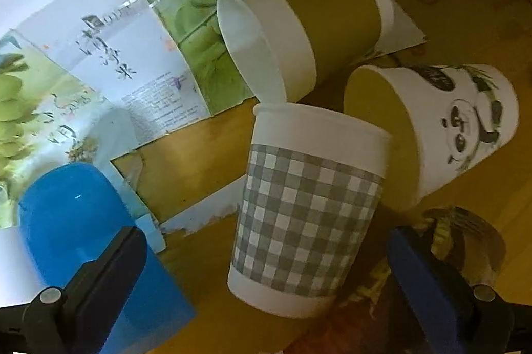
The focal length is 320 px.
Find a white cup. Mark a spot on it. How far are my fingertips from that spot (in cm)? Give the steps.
Where the fingertips would meet: pixel (263, 223), depth ≈ 13.1 cm
White cup: pixel (315, 172), depth ≈ 11.6 cm
Ahead = object depth - fingertip depth = 11.6 - 13.1 = -1.5 cm
Right of the fingertips ≈ 1.9 cm
Down from the fingertips ≈ -2.3 cm
Total distance = √(ahead² + right² + down²) = √((-1.5)² + 1.9² + (-2.3)²) = 3.3 cm
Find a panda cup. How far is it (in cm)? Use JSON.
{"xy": [446, 119], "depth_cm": 11.6}
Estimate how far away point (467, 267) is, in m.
0.104
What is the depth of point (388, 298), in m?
0.108
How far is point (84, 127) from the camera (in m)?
0.194
